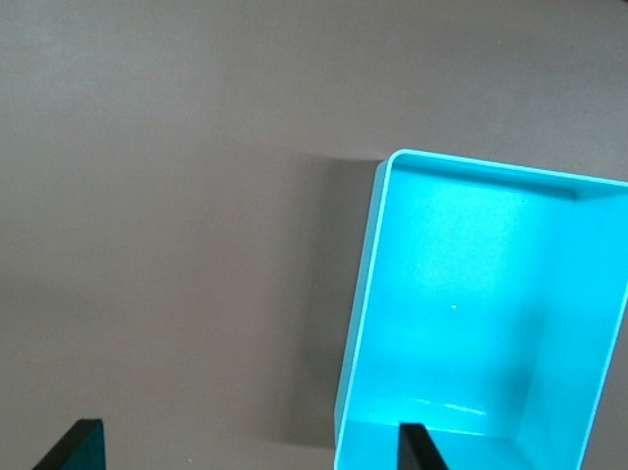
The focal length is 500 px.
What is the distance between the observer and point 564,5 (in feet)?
1.718

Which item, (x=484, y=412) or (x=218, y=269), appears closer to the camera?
(x=218, y=269)

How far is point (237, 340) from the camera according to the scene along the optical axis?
0.557 m

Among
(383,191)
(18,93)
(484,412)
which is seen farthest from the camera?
(484,412)

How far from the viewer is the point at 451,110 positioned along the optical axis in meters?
0.532

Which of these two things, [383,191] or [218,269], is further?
[218,269]

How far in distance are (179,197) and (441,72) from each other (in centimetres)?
30.3

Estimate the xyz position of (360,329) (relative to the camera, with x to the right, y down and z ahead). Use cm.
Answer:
(4.2, 8.7, 45.8)

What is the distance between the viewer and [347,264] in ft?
1.807

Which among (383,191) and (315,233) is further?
(315,233)

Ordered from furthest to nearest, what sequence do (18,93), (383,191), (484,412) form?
(484,412) > (18,93) > (383,191)

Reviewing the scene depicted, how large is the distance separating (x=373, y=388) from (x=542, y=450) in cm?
19.0

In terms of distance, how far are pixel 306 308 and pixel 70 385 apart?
0.287 metres

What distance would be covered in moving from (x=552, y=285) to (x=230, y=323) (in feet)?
1.190

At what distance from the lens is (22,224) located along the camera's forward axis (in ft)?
1.712

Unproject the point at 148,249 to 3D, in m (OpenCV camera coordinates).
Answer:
(-0.180, 0.016, 0.535)

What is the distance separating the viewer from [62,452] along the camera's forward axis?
12.2cm

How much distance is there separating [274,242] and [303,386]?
0.566ft

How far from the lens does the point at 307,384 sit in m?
0.570

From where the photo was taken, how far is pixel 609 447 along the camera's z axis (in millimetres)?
605

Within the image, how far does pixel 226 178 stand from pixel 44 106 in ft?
0.661

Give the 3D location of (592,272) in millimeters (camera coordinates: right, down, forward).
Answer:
(278, 38, 508)

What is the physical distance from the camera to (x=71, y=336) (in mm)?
544
